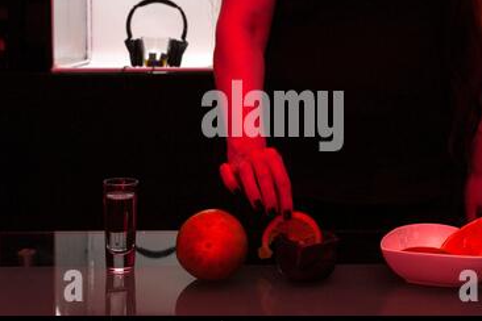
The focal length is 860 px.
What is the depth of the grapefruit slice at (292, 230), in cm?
102.7
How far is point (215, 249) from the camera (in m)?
0.947
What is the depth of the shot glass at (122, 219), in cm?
102.0
